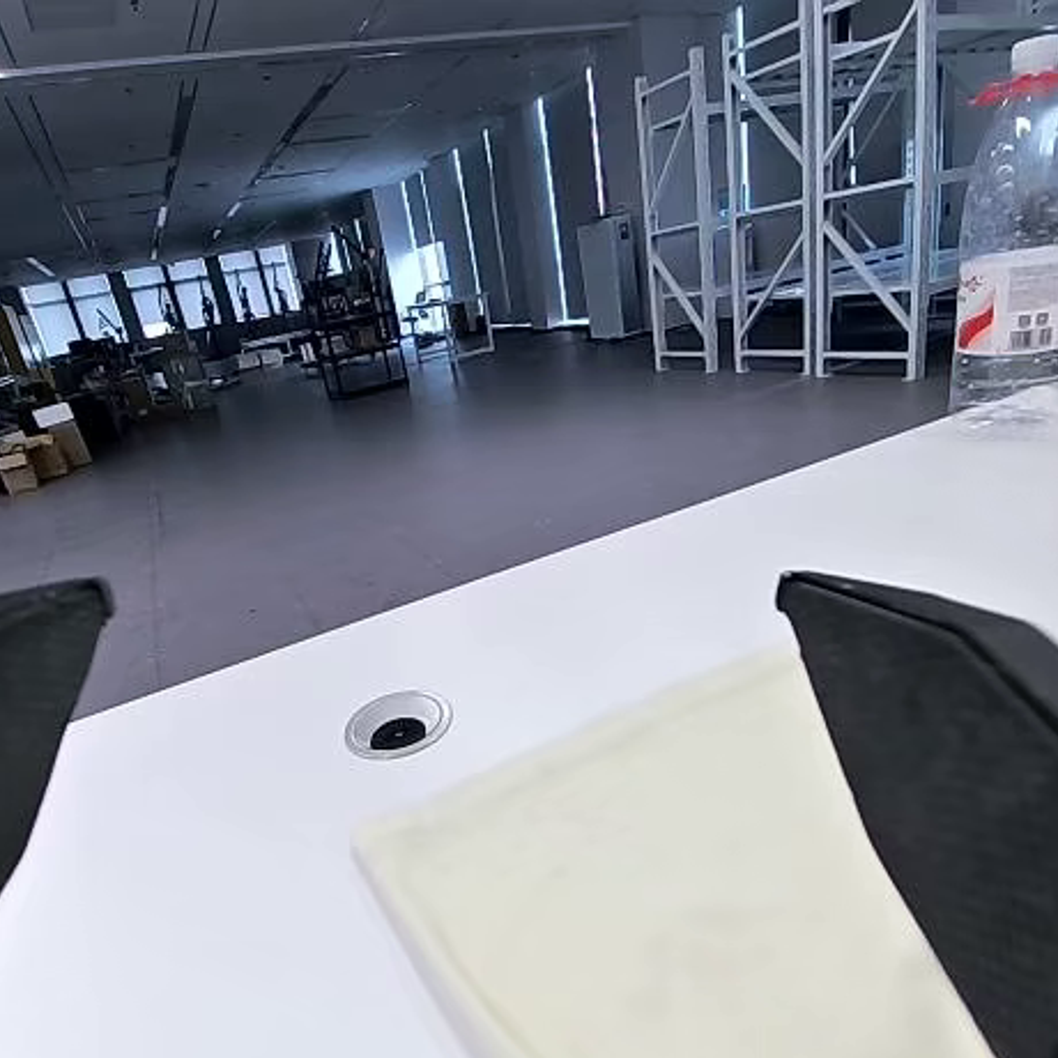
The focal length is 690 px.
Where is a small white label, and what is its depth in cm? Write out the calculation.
Position in the image: (1020, 300)
Edges: (1021, 251), (1021, 353)
Size in pixels = 353 - 251 = 102 px
Actual size ~ 8.9 cm
Distance = focal length * actual size / size in pixels = 690 * 8.9 / 102 = 60.2 cm
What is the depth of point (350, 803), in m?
0.36
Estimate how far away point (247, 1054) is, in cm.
24.3
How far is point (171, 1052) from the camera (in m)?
0.25
